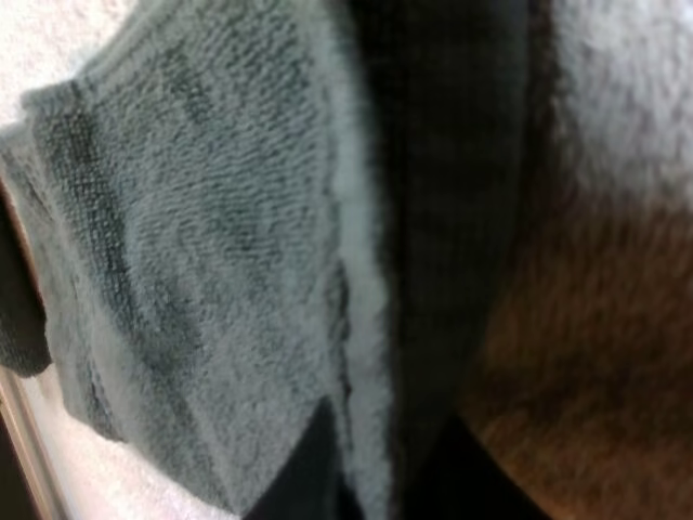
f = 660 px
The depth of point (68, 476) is 50.6 cm.
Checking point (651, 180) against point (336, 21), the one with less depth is point (651, 180).
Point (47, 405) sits 49.1 cm from the camera.
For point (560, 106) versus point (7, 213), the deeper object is point (7, 213).
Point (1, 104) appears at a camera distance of 27.7 cm.
